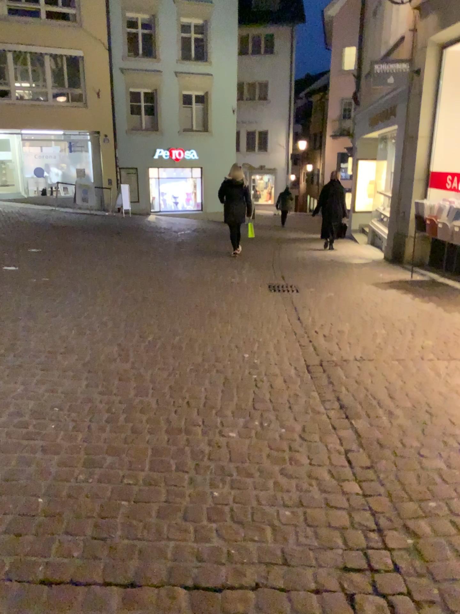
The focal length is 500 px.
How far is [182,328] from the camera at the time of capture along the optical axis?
4258 millimetres

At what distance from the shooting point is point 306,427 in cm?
272

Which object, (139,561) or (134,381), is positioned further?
(134,381)

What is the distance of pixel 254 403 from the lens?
2.97 meters

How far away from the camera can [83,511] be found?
1958 millimetres

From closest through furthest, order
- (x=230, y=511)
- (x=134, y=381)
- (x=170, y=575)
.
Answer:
(x=170, y=575) → (x=230, y=511) → (x=134, y=381)

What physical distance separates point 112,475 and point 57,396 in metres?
0.90

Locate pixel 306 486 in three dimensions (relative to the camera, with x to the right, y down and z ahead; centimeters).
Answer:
(34, 81, 220)

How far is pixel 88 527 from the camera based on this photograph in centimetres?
187

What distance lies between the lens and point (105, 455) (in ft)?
7.68

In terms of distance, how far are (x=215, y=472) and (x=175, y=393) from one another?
839 millimetres

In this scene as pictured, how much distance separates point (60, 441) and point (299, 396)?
141 cm

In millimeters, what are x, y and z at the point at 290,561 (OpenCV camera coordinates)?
(213, 911, 1762)

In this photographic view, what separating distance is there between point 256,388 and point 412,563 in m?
1.50

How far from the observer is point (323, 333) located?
4.27m

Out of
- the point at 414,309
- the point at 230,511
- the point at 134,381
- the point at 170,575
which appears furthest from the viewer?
the point at 414,309

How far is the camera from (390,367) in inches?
139

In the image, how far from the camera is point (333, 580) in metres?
1.68

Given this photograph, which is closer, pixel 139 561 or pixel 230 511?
pixel 139 561

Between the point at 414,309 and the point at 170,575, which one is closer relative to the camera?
the point at 170,575

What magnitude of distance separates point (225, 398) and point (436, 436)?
1170 millimetres

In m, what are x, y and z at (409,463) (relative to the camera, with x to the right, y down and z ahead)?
(0.86, 0.77, 2.40)

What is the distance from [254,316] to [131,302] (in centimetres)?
122
